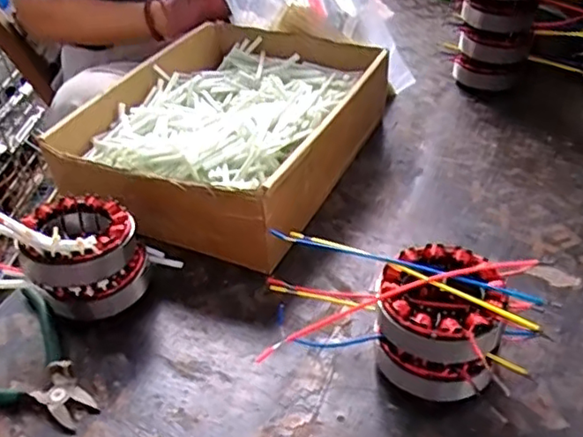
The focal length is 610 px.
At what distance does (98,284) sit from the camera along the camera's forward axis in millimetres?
465

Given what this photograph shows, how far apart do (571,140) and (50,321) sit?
0.570 meters

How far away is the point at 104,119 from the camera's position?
0.617m

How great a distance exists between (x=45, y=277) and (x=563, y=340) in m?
0.393

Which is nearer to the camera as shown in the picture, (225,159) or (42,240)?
(42,240)

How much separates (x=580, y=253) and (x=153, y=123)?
0.415 metres

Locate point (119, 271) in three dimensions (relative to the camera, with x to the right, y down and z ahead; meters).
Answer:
(-0.134, 0.042, 0.472)

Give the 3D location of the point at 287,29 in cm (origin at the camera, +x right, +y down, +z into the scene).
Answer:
(-0.4, -23.2, 74.3)

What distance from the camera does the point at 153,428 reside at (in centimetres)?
41.8

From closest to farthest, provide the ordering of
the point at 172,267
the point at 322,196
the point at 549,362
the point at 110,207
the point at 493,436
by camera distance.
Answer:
the point at 493,436
the point at 549,362
the point at 110,207
the point at 172,267
the point at 322,196

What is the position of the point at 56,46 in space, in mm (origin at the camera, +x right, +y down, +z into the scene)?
(-417, -305, 1073)

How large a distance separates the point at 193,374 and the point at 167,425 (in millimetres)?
46

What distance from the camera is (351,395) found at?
434 millimetres

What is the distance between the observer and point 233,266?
0.544 meters

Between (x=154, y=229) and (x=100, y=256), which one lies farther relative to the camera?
(x=154, y=229)

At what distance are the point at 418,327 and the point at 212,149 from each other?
259 millimetres

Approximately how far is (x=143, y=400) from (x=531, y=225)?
0.380 meters

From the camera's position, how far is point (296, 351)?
1.518ft

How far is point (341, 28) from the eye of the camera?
74.6 cm

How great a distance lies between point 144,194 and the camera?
1.735 ft

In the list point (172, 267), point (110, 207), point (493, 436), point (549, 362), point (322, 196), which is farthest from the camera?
point (322, 196)

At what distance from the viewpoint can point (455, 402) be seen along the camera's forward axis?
427 mm

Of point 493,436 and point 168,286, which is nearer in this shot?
point 493,436
